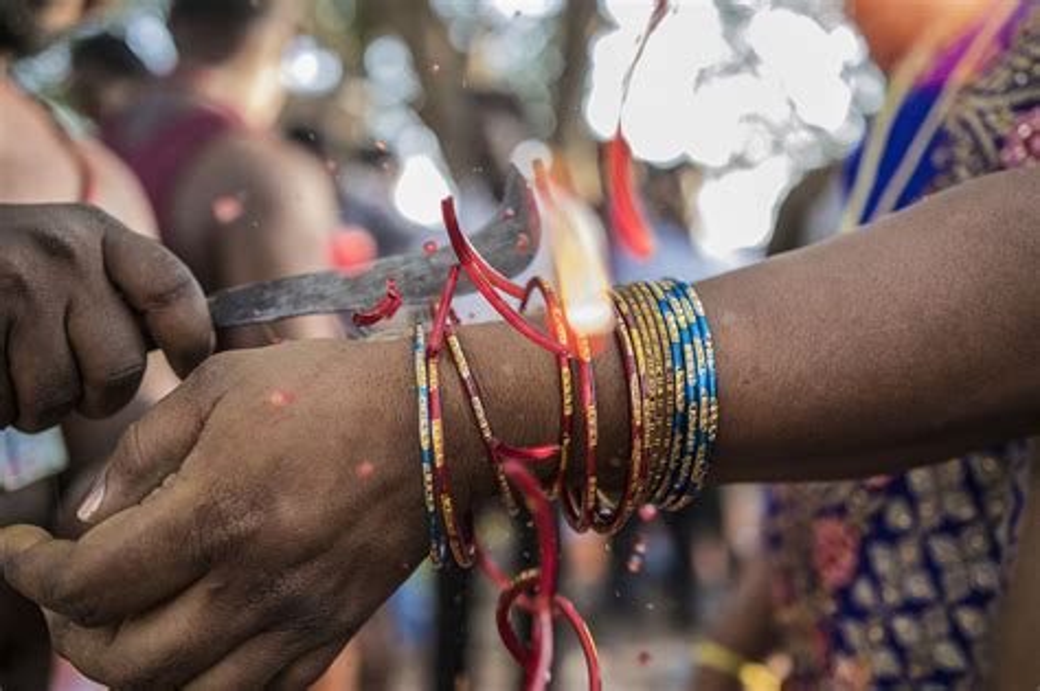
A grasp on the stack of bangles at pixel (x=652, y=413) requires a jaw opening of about 81 millimetres.
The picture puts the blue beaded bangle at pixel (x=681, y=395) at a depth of 447 millimetres.
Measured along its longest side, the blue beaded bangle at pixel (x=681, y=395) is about 58 millimetres.
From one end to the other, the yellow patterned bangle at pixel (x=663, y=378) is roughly 58 millimetres.
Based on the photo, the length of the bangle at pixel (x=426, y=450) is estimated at 63 millimetres.
